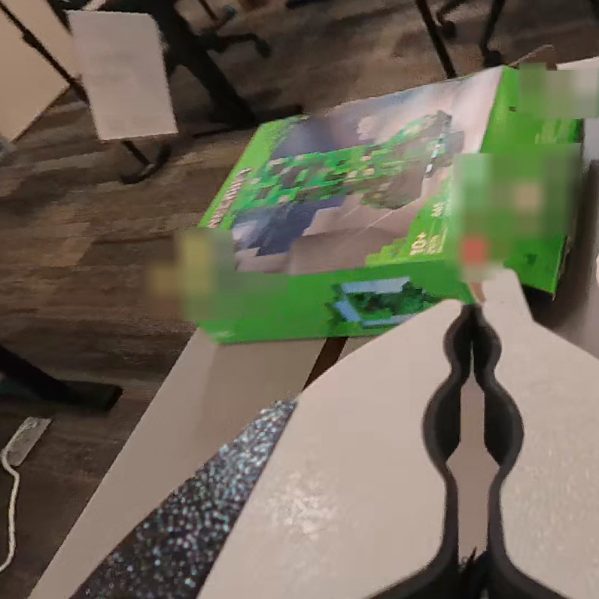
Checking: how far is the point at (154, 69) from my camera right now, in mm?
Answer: ~2678 mm.
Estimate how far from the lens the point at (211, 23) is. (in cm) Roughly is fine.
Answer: ~380 cm.
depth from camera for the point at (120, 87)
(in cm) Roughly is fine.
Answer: ~268 cm.
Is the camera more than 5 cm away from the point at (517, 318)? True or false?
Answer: True.
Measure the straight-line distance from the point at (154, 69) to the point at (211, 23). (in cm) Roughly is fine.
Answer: ~130 cm.
